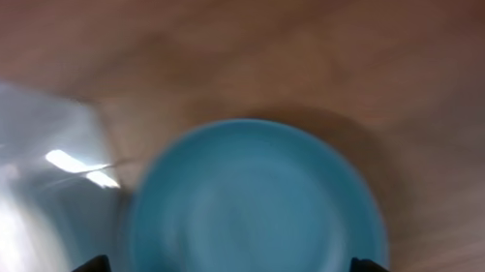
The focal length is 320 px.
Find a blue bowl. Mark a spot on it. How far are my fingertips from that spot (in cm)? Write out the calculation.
Where the fingertips would meet: pixel (237, 270), depth: about 9.5 cm
Blue bowl: pixel (255, 218), depth: about 28.1 cm
Forward = object depth - fingertip depth = 28.1 - 9.5 = 18.6 cm
Right of the fingertips: about 1.5 cm
Down from the fingertips: about 2.1 cm
Distance = sqrt(forward^2 + right^2 + down^2) = sqrt(18.6^2 + 1.5^2 + 2.1^2) = 18.8 cm
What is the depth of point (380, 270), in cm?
8.0
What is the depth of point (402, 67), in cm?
24.7
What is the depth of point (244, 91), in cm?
27.3
